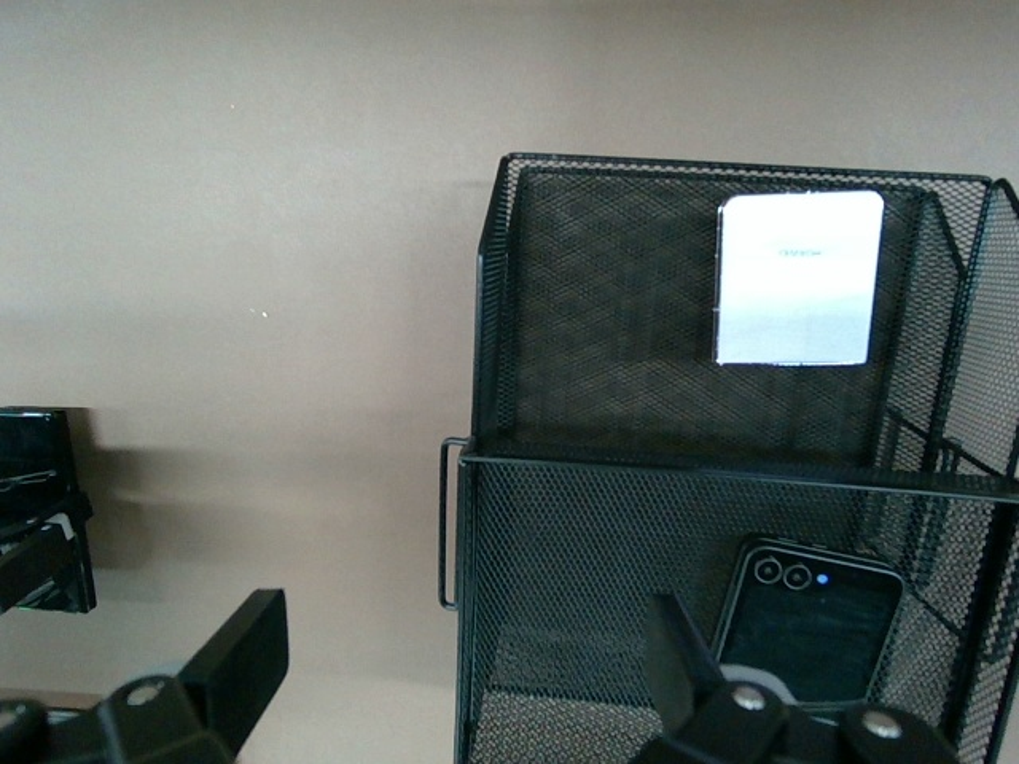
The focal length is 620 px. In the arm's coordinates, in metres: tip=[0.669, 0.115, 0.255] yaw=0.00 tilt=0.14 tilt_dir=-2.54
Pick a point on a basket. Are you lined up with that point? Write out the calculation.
Basket: pixel (478, 478)
Going straight down, the gripper lands at: (517, 462)
Gap right in the image ~ -0.017 m
Gap up in the image ~ -0.006 m
Image right, in the arm's axes = (cos(yaw), sin(yaw)) = (cos(0.00), sin(0.00)) = (1.000, 0.000)
Image up, in the arm's axes = (-sin(yaw), cos(yaw)) = (0.000, 1.000)
Move = gap right * image right + gap up * image up = -0.017 * (1.000, 0.000) + (-0.006) * (0.000, 1.000) = (-0.017, -0.006) m
Goal = tip + move = (0.669, 0.115) + (-0.017, -0.006) = (0.652, 0.109) m
Distance to move = sqrt((-0.017)**2 + (-0.006)**2) = 0.018 m
Lined up (within 0.02 m)? 0.018 < 0.02, so yes
